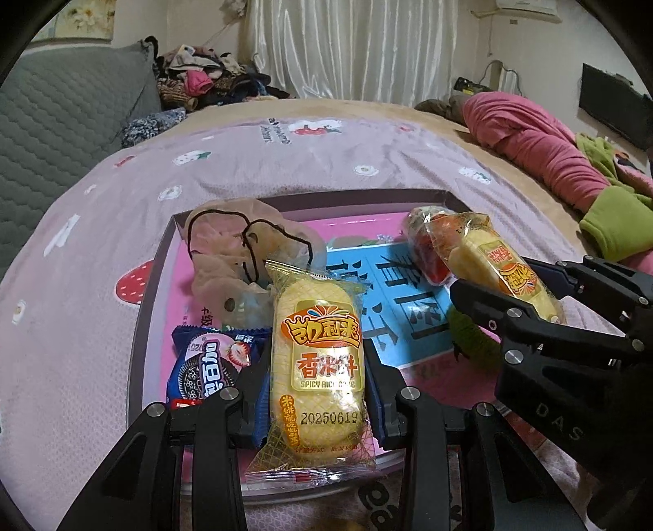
Question: What's the camera depth reading for pixel (472, 353), in cm?
Answer: 15.0 centimetres

Question: Find the real distance, not the image one, between pixel (216, 205) and pixel (178, 226). Answer in cm.
Answer: 7.9 centimetres

Question: Looking at this photo, what's the depth of pixel (178, 226), in cm?
Answer: 21.2 centimetres

Question: what depth is pixel (324, 109) at
Answer in cm.
Answer: 82.2 centimetres

Question: Compute the norm of the vector from pixel (324, 109) to pixel (422, 148). Answer in cm.
Answer: 58.1 centimetres

